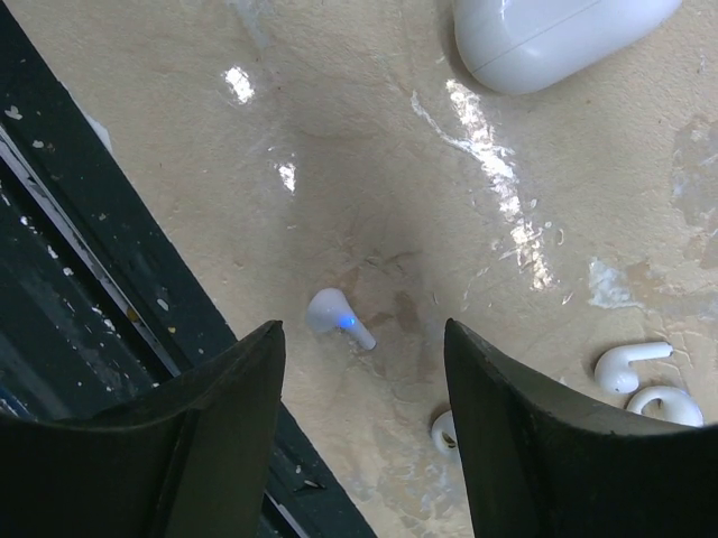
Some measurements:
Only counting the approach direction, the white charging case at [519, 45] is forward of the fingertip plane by 4.5 cm.
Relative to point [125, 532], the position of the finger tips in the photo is higher.
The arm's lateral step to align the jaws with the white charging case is 4.3 cm right.
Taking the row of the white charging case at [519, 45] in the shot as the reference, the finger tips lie below it.
